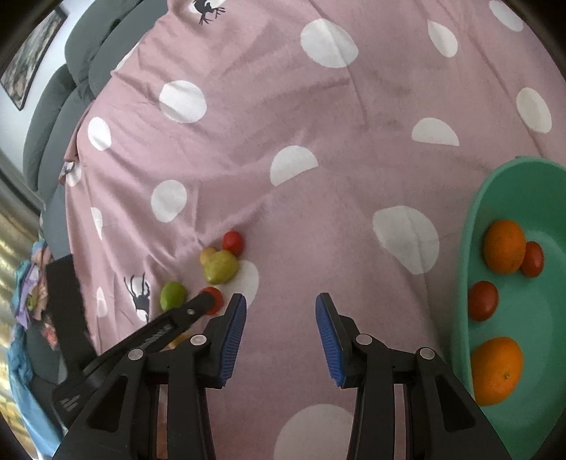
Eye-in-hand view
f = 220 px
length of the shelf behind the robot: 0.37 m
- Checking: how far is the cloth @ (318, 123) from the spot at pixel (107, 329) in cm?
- Approx. 52.8 cm.
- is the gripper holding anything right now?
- no, nothing
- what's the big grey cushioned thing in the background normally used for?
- sitting or lounging on
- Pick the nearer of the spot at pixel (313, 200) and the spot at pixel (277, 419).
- The spot at pixel (277, 419).
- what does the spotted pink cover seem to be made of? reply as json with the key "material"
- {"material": "fabric"}
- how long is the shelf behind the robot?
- 0.37 m
